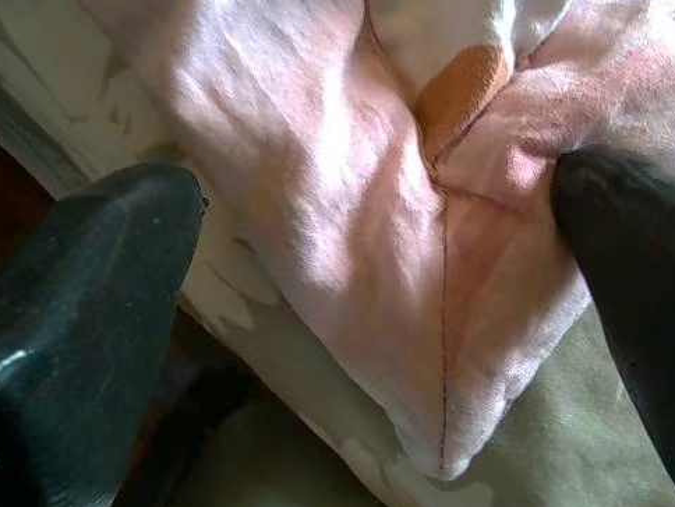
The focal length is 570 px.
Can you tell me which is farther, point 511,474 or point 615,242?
point 511,474

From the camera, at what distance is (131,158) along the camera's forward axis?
150 millimetres

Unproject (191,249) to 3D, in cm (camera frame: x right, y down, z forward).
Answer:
(-2.6, -0.1, 9.9)

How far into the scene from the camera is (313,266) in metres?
0.101

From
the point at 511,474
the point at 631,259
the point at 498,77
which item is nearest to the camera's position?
the point at 631,259

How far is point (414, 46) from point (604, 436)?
95mm

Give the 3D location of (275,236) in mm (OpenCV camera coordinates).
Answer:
(-11, -3, 101)

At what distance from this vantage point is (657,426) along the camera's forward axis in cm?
7.3

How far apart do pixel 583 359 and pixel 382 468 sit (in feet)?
0.231

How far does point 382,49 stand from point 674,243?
61 millimetres

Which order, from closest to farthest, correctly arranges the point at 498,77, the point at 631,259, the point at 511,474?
the point at 631,259
the point at 498,77
the point at 511,474

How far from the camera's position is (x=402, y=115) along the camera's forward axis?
0.331ft

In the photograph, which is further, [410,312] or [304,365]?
[304,365]

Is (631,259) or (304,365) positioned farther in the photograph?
(304,365)

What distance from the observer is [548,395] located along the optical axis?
12.2cm

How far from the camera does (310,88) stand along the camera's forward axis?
95mm

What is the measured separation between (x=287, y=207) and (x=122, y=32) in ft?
0.129

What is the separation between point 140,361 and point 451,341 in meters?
0.055

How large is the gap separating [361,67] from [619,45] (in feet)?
0.150

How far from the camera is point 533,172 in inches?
3.81

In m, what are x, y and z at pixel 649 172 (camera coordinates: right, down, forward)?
(0.045, -0.012, 0.077)

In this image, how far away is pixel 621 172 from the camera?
7.8cm

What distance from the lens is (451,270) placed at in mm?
103
